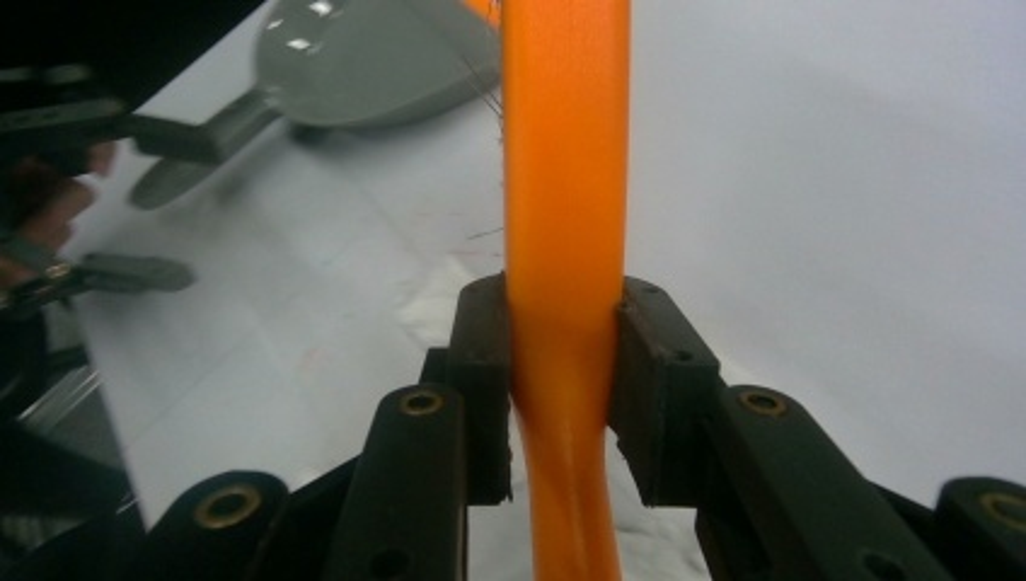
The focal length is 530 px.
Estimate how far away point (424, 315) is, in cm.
26.5
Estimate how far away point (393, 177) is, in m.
0.305
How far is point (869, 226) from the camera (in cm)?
21.6
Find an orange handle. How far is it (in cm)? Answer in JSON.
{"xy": [565, 35], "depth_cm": 8.3}
